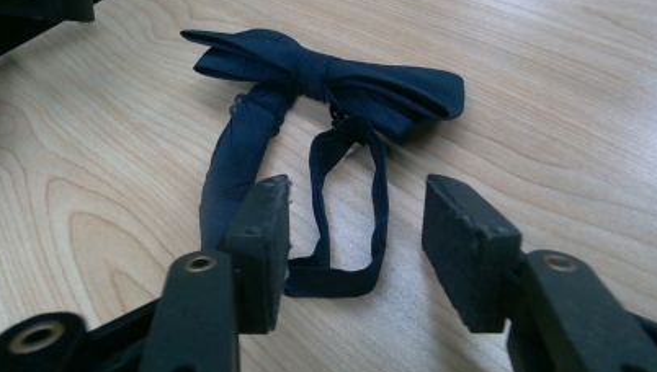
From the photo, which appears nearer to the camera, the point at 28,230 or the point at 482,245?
the point at 482,245

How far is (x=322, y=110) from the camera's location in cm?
15.4

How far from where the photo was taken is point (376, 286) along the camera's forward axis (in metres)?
0.108

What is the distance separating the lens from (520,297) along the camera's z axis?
67 millimetres

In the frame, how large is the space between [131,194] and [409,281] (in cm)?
11.4

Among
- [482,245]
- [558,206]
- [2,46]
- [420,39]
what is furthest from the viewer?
[2,46]

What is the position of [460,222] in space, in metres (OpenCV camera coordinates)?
(0.028, 0.008, 0.075)

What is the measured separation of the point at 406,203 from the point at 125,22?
22.8 centimetres

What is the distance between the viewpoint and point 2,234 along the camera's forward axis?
0.473 feet

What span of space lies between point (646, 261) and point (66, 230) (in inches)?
7.80

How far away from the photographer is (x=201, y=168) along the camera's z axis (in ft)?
0.482

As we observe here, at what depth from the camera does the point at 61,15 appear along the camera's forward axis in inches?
5.83

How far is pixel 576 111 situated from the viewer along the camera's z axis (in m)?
0.133

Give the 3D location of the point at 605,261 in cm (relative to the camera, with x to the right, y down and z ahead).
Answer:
(8.0, 2.2, 10.1)

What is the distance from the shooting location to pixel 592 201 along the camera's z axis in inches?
4.42

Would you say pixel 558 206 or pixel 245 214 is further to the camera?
pixel 558 206

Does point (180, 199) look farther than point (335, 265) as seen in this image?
Yes

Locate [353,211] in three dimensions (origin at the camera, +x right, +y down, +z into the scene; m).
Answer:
(0.009, 0.009, 0.124)

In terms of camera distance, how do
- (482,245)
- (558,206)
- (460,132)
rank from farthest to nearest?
(460,132) > (558,206) > (482,245)

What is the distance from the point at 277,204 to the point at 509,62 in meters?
0.129

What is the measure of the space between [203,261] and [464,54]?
0.147 meters

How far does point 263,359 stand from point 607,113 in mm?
147

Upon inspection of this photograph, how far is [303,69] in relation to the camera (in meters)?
0.143
